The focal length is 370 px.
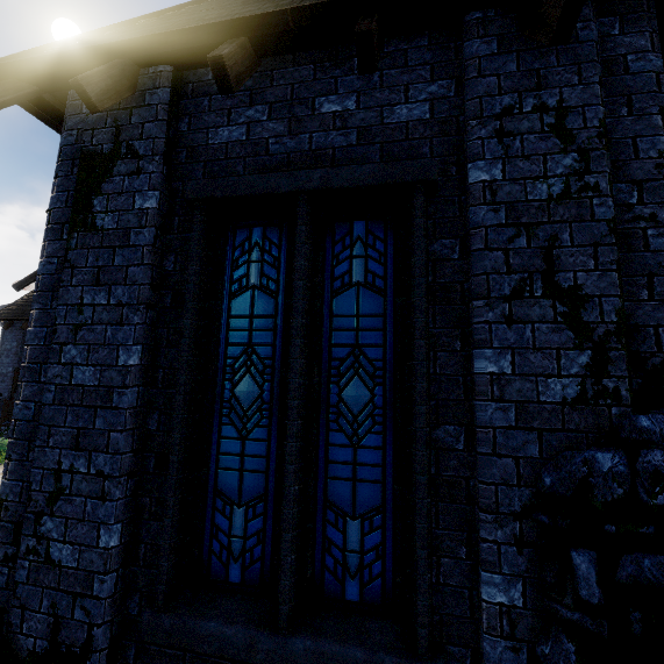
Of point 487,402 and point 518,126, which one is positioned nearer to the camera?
point 487,402

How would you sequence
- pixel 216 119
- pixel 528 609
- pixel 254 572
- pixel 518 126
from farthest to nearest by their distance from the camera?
1. pixel 216 119
2. pixel 254 572
3. pixel 518 126
4. pixel 528 609

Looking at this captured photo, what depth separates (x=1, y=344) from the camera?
22926 millimetres

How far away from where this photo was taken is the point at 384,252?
3.30m

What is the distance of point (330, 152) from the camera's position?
3.42 m

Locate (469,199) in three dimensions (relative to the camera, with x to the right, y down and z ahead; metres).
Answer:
(1.09, -1.06, 2.93)

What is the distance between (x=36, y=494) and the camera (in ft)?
10.9

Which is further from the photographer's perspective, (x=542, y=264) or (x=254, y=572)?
(x=254, y=572)

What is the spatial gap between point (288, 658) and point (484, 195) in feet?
12.3

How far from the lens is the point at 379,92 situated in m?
3.40

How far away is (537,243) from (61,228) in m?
4.62

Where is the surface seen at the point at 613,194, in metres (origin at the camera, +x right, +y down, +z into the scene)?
(2.07, -1.01, 2.70)

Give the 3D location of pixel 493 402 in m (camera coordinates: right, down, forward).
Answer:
(1.14, 0.50, 2.66)

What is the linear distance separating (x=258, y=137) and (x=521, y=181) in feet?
8.01

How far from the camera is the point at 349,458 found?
3133 mm

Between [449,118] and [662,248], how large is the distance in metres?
1.96

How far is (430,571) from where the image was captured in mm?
2773

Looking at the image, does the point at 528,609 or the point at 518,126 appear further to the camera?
the point at 518,126

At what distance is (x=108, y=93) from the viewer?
3.51 meters

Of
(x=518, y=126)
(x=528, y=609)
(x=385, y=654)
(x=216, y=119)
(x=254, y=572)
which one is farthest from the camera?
(x=216, y=119)

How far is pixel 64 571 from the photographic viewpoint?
10.4 ft

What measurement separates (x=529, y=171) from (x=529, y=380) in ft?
5.21

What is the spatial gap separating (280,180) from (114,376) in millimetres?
2301
